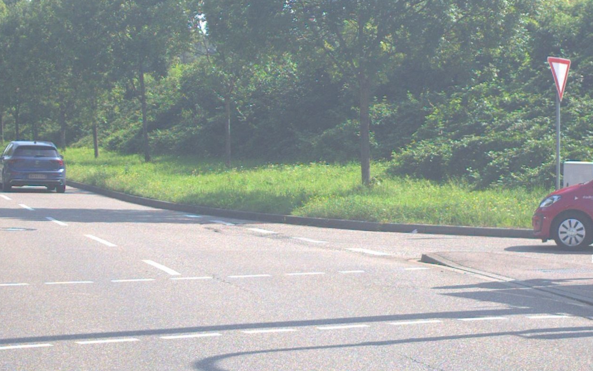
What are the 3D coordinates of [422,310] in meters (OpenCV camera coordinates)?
(1.16, 1.14, 15.01)

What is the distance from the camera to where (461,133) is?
129ft

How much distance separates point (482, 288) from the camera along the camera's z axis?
56.0 ft

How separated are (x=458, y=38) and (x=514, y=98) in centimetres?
521

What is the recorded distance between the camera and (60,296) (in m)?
15.8

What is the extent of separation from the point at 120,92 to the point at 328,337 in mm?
65862

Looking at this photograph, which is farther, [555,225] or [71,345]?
[555,225]

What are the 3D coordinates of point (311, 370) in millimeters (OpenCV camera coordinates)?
(101, 1238, 10939)

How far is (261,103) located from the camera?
57.9 meters

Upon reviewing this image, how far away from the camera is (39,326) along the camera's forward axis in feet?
43.9

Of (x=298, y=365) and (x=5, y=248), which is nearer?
(x=298, y=365)

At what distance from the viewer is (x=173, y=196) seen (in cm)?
3854

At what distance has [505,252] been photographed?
23070 millimetres

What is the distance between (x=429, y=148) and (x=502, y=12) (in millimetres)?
5143

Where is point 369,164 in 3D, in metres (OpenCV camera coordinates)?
(2.01, -0.59, 44.60)

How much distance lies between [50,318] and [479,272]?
644cm

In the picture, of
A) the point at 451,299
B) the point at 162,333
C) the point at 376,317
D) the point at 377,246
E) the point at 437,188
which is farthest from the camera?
the point at 437,188

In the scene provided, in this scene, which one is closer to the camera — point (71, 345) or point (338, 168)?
point (71, 345)

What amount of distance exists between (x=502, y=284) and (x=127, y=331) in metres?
5.91

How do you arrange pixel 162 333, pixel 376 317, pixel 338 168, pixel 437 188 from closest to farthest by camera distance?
pixel 162 333 < pixel 376 317 < pixel 437 188 < pixel 338 168

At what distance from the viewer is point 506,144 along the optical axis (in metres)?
35.7

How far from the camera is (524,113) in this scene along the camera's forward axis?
38.1 metres

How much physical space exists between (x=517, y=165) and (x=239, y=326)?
2135 centimetres
